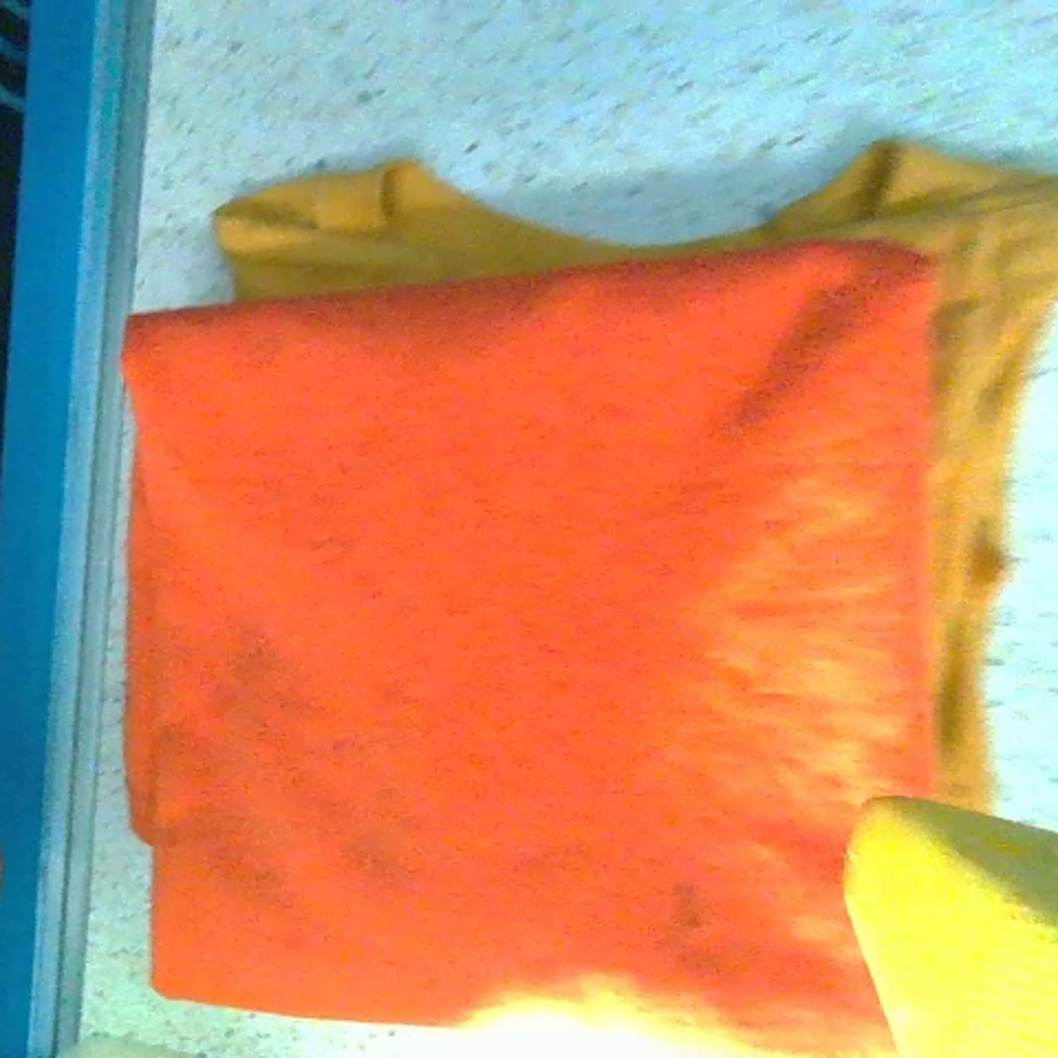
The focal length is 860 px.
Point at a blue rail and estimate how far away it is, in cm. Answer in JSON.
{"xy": [62, 441], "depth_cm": 33.8}
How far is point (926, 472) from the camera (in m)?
0.19
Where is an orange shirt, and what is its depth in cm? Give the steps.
Position in the image: (525, 640)
Opposite edges: (130, 650), (930, 646)
Size in the image = sqrt((930 - 130)**2 + (650 - 646)**2) = 800 px
True size ~ 22.5 cm
Depth = focal length * true size / size in the image = 860 * 22.5 / 800 = 24.2 cm
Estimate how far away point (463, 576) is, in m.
0.23
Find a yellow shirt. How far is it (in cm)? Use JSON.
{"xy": [975, 441], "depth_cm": 20.7}
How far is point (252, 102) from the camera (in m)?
0.31
